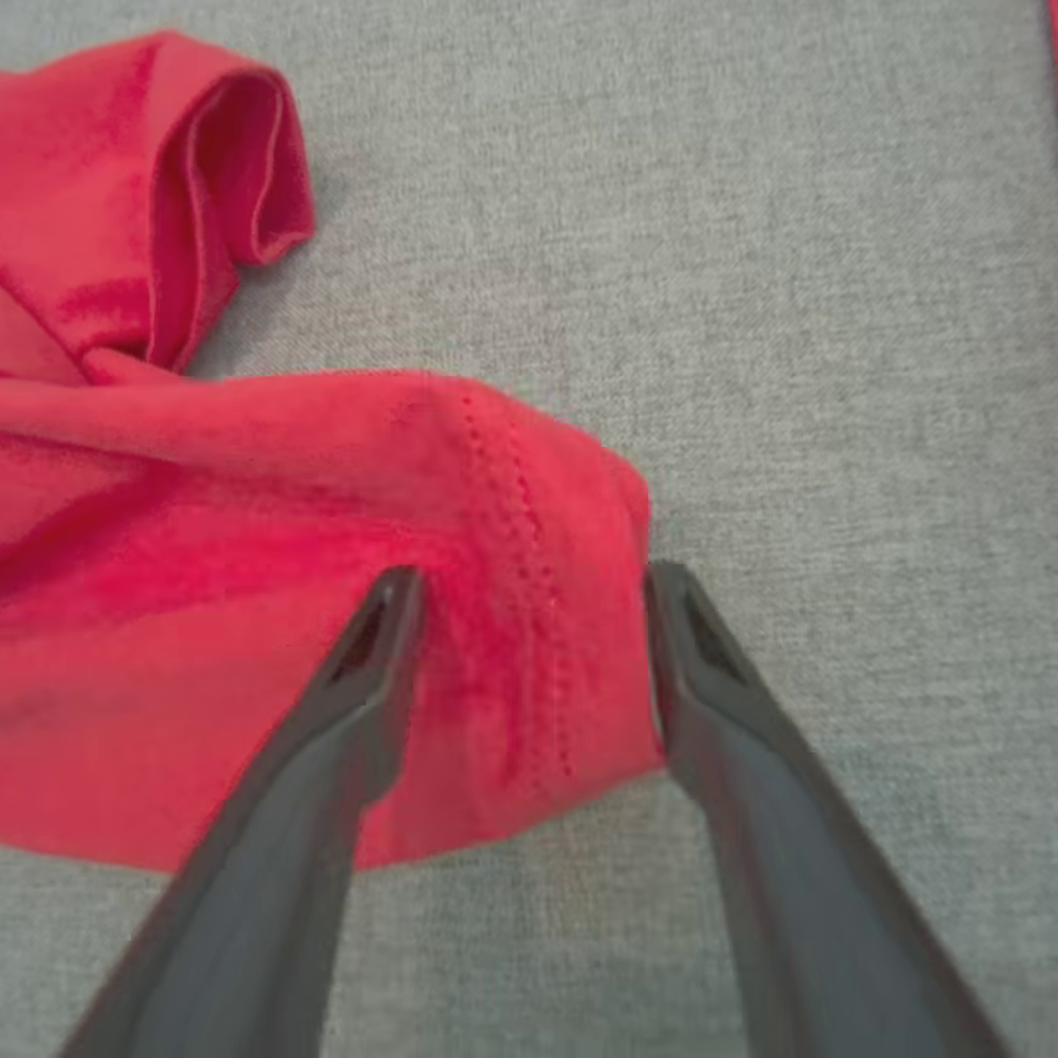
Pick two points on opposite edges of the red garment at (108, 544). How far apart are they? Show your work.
True size ≈ 14.9 cm
Edge pixels: (104, 49), (112, 860)
Size in pixels = √((112 - 104)² + (860 - 49)²) = 811 px
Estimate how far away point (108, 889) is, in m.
0.126
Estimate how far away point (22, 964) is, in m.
0.126
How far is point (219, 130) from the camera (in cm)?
13.0
